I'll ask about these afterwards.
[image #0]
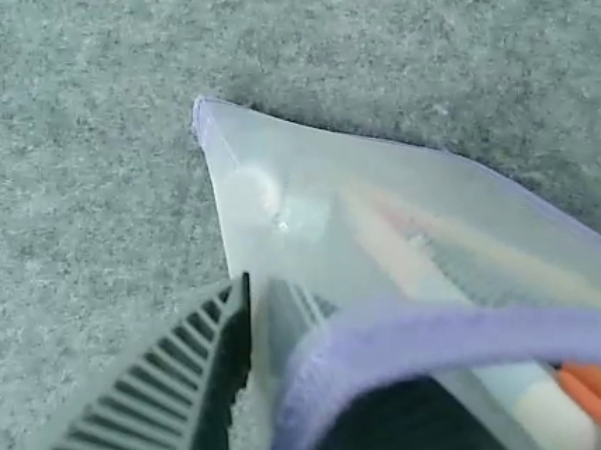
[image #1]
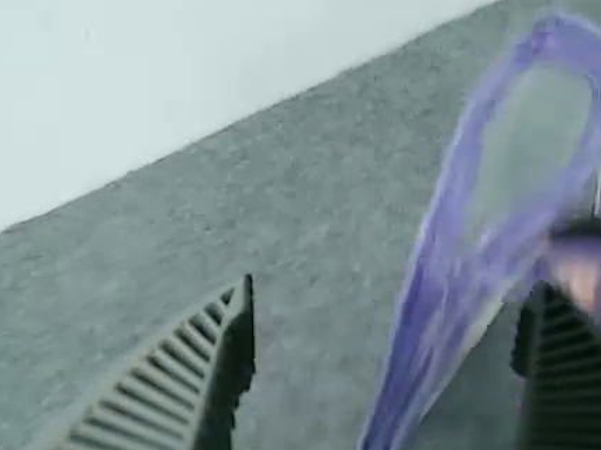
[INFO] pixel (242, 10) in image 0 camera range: 30.7 cm
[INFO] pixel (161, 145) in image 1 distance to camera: 54.8 cm
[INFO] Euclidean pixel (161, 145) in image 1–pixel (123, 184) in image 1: 4.7 cm
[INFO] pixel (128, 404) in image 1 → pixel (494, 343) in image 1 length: 31.4 cm
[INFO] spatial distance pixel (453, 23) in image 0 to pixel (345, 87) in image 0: 6.4 cm
